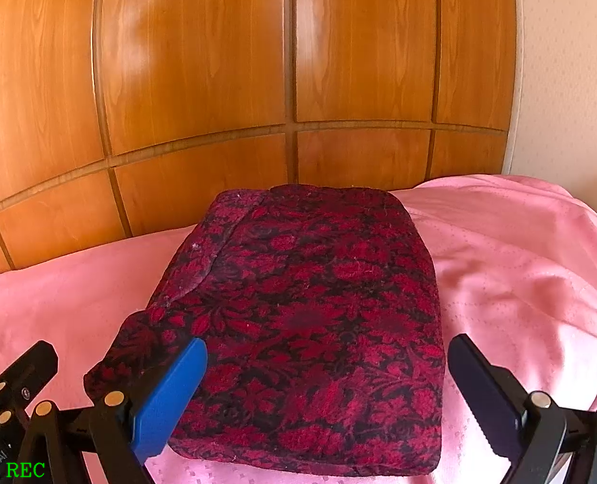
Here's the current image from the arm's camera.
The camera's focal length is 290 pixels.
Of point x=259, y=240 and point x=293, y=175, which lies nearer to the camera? point x=259, y=240
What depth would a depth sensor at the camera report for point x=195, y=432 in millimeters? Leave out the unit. 121
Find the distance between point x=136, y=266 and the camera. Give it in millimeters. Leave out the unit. 428
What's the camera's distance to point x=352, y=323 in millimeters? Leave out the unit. 160
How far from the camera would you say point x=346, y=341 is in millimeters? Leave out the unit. 152
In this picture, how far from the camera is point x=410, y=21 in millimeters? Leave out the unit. 593
